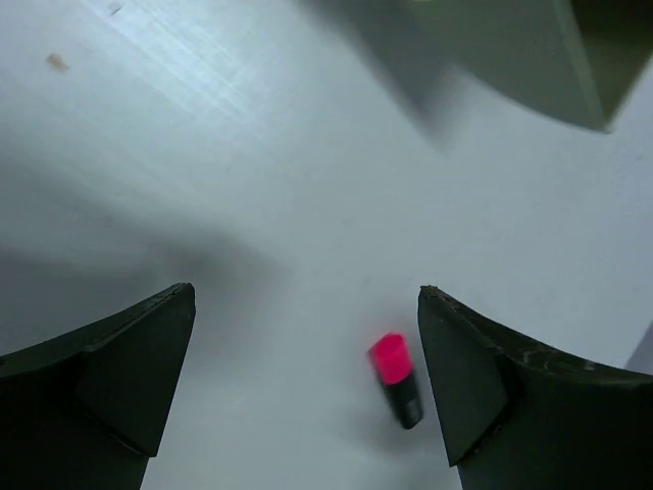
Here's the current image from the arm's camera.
In terms of depth, which comes first from the camera: the point at [235, 77] or the point at [277, 305]? Answer in a sentence.
It's the point at [235, 77].

In terms of depth, which comes first from the camera: the point at [95, 183] or the point at [533, 468]? Answer in a sentence.
It's the point at [533, 468].

In terms of depth, which comes first from the camera: the point at [506, 390] or the point at [363, 356]? Answer in a sentence.
It's the point at [506, 390].

Range to the point at [136, 394]? Answer in a sentence.
That's 4.1 in.

how far between the point at [95, 183] and the point at [533, 468]
Answer in a sentence.
That's roughly 6.9 in.

